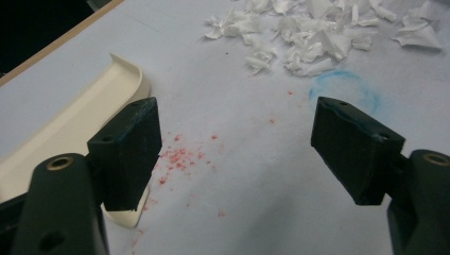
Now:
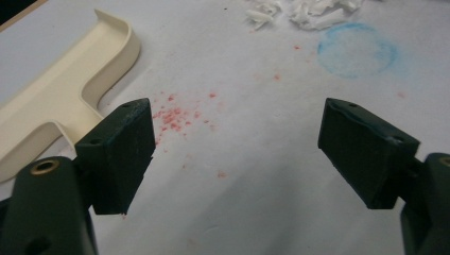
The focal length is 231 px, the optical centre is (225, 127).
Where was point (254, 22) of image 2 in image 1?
[252, 68]
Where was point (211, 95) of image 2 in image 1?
[213, 136]
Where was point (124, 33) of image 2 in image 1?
[137, 75]
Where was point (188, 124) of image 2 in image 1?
[192, 164]
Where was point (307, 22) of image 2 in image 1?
[299, 69]
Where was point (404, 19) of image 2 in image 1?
[386, 69]
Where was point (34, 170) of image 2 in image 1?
on the gripper
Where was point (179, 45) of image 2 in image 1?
[185, 87]
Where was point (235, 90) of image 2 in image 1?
[234, 133]
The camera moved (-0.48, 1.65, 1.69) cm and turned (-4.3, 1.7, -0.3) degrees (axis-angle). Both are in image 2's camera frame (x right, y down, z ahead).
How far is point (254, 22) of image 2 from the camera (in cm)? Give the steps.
Match in image 1: (252, 68)
Lens distortion: small
With the camera's turn undone = (252, 68) rotated by (4.3, -1.7, 0.3) degrees = (246, 49)
Disparity in y = 49 - 22 = 27 px
Pixels from centre = 49 - 127 = -78 px
Depth = (focal length * move down - pixels from centre * move ahead) / disparity = (231 * 1.65 - (-78) * 1.69) / 27 = (381.15 - (-131.82)) / 27 = 512.97 / 27 = 19.0 cm
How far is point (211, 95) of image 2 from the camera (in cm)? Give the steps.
Match in image 1: (213, 136)
Lens distortion: small
With the camera's turn undone = (213, 136) rotated by (4.3, -1.7, 0.3) degrees = (206, 119)
Disparity in y = 119 - 95 = 24 px
Pixels from centre = 119 - 127 = -8 px
Depth = (focal length * move down - pixels from centre * move ahead) / disparity = (231 * 1.65 - (-8) * 1.69) / 24 = (381.15 - (-13.52)) / 24 = 394.67 / 24 = 16.4 cm
